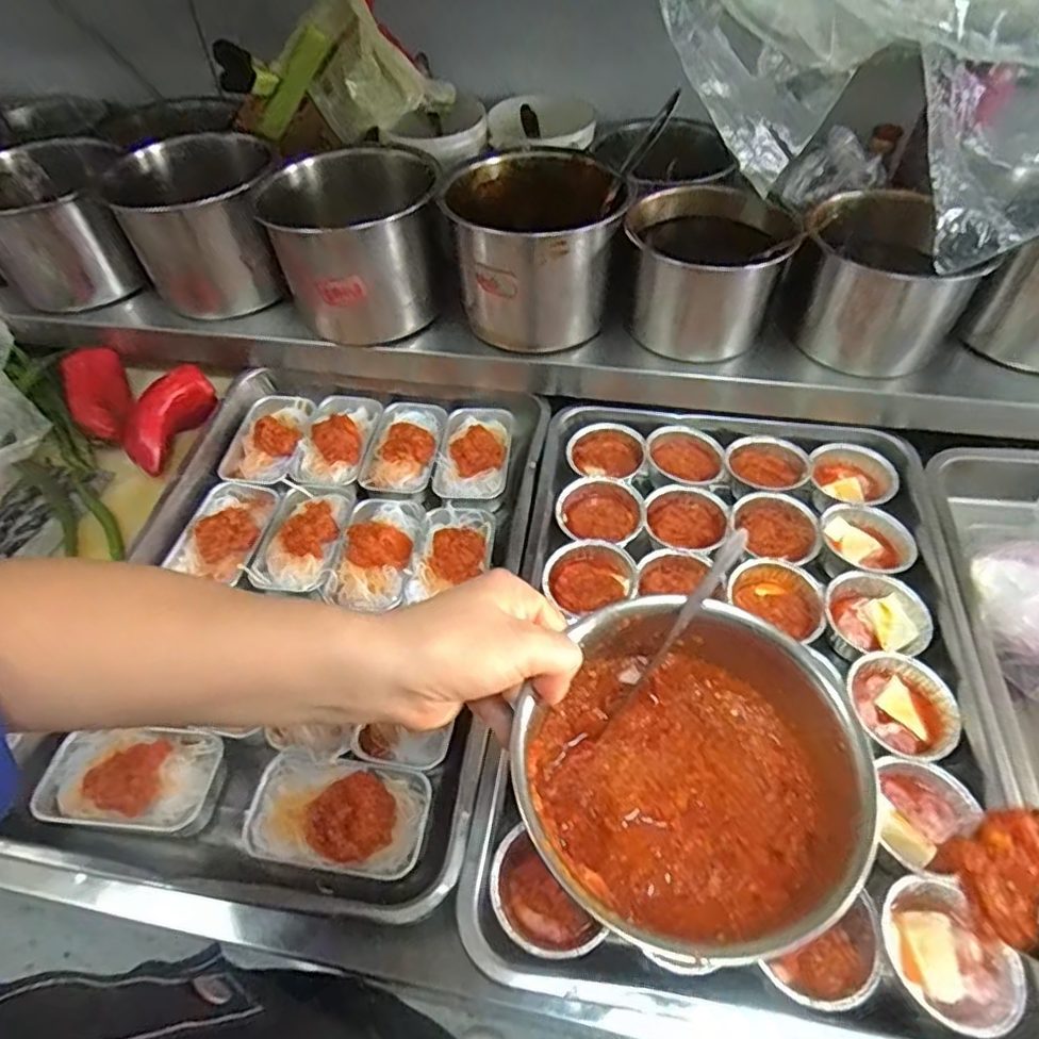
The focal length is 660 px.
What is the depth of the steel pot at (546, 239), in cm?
65.3
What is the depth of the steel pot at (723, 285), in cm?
64.2
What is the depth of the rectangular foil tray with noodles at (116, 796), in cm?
47.6
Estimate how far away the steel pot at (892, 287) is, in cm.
62.8
